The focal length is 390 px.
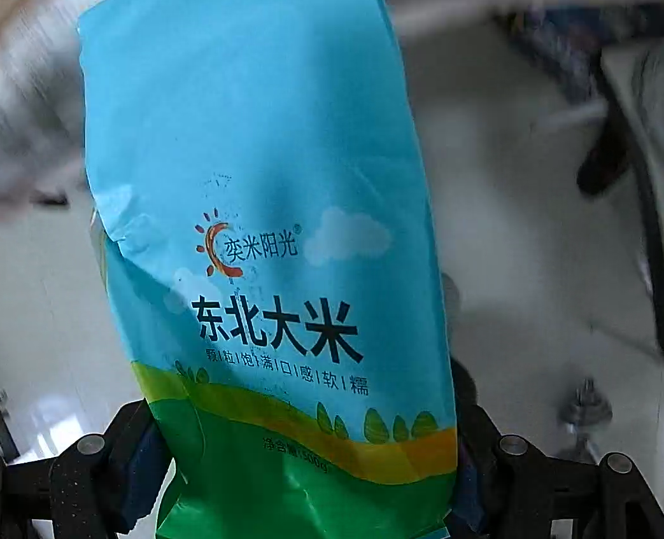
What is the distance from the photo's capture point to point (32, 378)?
3.822 ft

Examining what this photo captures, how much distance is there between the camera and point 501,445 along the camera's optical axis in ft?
0.267

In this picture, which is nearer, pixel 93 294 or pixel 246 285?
pixel 246 285

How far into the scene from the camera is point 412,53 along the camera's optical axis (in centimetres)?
77.6

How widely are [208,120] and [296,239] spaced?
0.035 meters

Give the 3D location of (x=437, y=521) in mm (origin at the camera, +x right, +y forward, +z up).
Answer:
(29, 86, -66)

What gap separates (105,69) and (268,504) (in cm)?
12.8

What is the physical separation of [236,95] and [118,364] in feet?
3.905

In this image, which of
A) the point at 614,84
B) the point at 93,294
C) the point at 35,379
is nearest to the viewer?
the point at 614,84

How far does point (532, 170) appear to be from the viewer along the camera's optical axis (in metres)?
0.764

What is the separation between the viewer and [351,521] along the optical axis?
88mm

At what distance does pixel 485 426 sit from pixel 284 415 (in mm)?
52

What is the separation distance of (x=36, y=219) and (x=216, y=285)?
1.373m

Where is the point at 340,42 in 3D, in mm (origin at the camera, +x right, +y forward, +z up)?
(3, 73, 48)

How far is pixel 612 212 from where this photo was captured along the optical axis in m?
0.728

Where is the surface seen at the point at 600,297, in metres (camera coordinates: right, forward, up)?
(0.635, 0.765, -0.067)

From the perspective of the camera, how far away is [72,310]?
41.54 inches

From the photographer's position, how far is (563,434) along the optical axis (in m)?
0.818

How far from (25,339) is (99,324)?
1.560ft

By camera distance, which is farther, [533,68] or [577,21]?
[533,68]

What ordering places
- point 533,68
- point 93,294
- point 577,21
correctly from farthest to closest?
point 93,294, point 533,68, point 577,21

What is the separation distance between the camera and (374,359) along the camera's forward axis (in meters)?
0.082

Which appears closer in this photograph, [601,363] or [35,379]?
[601,363]
